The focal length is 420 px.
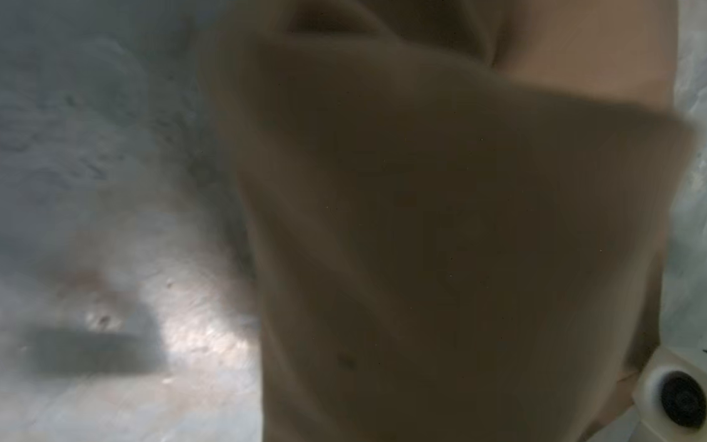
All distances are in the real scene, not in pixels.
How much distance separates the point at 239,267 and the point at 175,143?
34 millimetres

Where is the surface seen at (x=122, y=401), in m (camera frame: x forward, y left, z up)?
(0.109, 0.062, -0.046)

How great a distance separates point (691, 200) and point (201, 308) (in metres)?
0.233

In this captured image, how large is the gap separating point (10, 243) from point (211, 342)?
0.167 ft

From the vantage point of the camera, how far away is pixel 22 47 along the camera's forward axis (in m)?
0.079

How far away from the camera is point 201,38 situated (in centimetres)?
9.1

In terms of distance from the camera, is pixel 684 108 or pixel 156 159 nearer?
pixel 156 159

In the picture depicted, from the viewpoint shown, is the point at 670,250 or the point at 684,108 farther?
the point at 670,250

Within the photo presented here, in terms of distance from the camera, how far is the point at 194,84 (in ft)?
0.309

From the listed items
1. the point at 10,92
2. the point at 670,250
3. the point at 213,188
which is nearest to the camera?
the point at 10,92

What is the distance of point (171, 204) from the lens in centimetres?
10.0

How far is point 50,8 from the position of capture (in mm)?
79

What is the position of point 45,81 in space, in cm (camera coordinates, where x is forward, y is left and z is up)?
(8.2, 6.0, 2.5)

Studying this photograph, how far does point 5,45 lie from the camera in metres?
0.078

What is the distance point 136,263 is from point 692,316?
31.1cm

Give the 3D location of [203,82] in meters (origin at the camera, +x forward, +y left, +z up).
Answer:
(0.089, 0.031, 0.027)

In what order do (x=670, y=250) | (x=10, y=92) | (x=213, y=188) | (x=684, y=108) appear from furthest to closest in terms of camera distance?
(x=670, y=250) > (x=684, y=108) > (x=213, y=188) > (x=10, y=92)

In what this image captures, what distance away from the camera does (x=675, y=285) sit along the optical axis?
235 mm

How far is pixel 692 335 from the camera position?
270 mm

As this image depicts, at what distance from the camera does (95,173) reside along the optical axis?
0.091 meters

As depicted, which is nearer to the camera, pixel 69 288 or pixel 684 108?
pixel 69 288

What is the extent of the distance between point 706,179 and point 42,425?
0.283 meters
